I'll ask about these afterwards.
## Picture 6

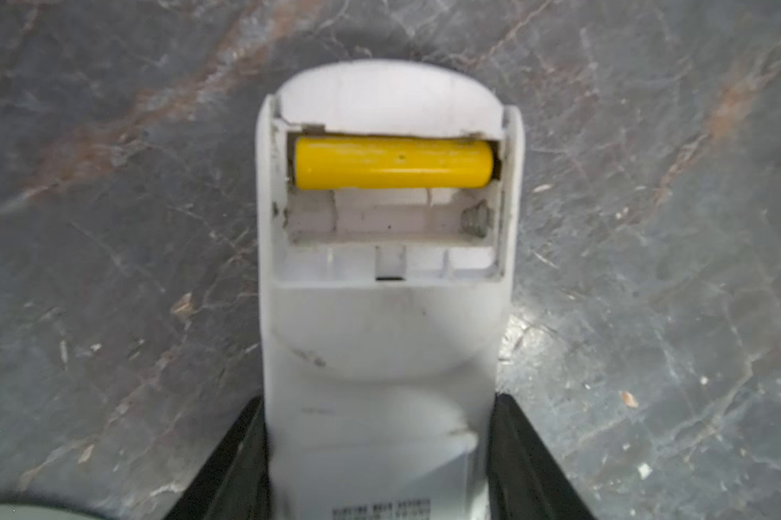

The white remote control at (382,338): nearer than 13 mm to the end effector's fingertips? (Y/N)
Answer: N
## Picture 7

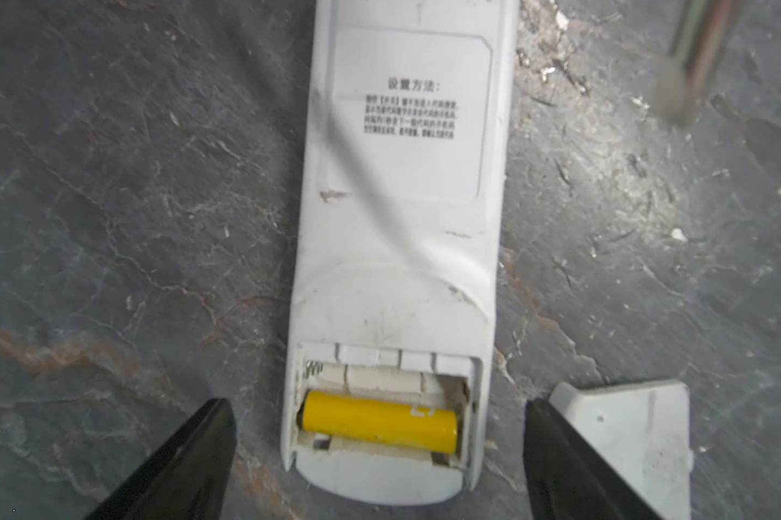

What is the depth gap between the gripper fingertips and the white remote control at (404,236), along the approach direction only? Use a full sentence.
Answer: Only counting the approach direction, the white remote control at (404,236) is forward of the fingertip plane by 25 mm.
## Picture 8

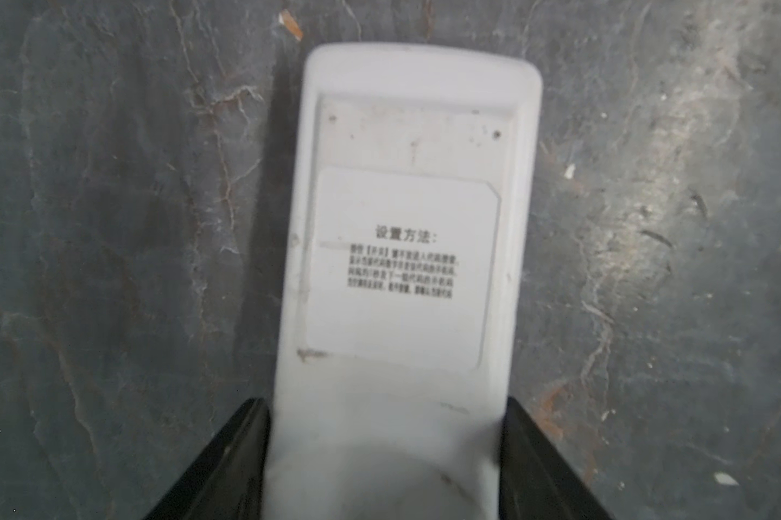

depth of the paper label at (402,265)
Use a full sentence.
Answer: By my estimate, the paper label at (402,265) is 82 mm from the camera.
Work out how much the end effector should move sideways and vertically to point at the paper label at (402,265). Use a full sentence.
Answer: Lining the jaws up with the paper label at (402,265) requires a translation of 7 mm right and 41 mm up.
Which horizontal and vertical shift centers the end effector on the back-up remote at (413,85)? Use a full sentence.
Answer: In the wrist camera view, aligning the jaws with the back-up remote at (413,85) takes a move of 9 mm right and 75 mm up.
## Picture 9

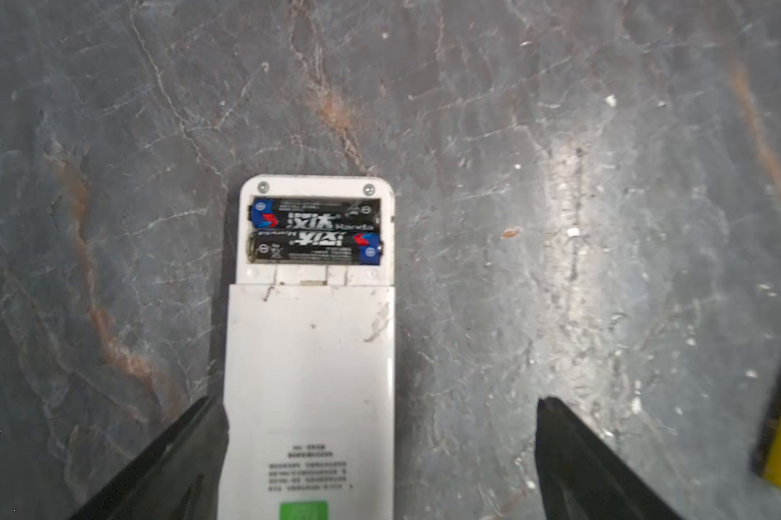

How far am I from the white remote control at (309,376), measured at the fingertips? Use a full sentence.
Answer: The distance separating the white remote control at (309,376) from the fingertips is 32 mm.
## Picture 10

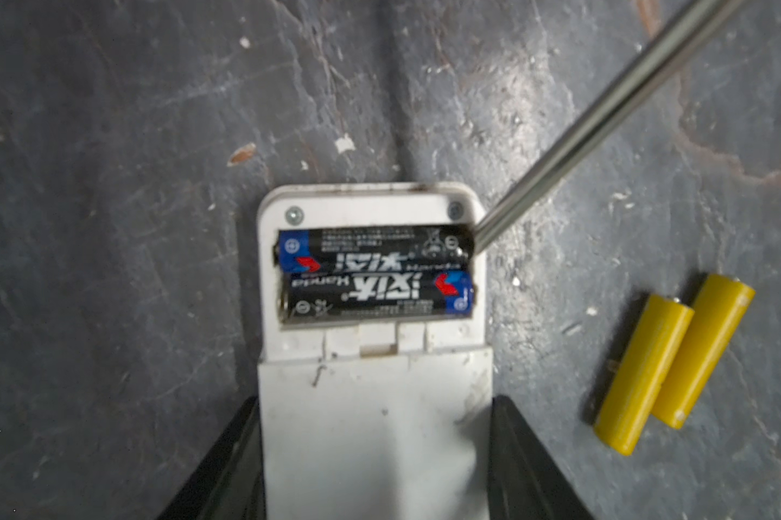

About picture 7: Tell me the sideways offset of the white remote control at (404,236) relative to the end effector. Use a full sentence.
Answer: Compared with the fingertips, the white remote control at (404,236) sits off to the side by 9 mm right.
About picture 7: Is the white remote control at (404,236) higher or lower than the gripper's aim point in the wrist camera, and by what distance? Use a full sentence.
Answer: Relative to where the jaws point in the wrist view, the white remote control at (404,236) is 38 mm up.
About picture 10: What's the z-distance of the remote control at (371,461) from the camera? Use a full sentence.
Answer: The z-distance from the camera to the remote control at (371,461) is 84 mm.
